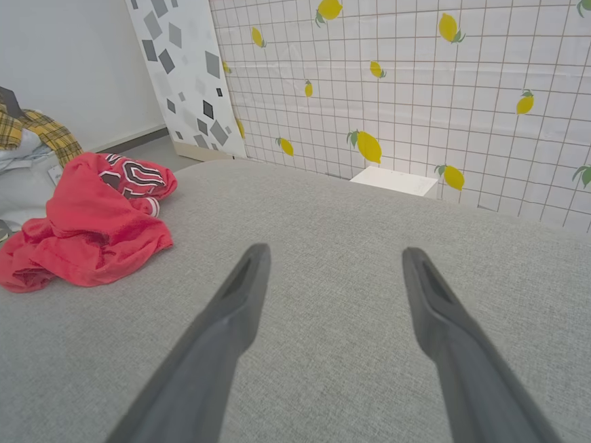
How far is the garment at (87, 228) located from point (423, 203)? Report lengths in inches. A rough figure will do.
14 in
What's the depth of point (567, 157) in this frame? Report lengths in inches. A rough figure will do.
26 in
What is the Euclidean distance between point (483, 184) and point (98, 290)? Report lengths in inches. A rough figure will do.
33 in
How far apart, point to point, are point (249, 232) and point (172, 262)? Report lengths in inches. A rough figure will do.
3 in
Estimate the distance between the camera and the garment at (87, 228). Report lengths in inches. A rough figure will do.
14 in
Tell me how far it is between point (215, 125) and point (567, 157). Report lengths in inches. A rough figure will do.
48 in
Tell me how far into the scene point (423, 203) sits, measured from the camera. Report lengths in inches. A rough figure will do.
15 in
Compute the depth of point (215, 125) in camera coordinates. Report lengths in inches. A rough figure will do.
56 in
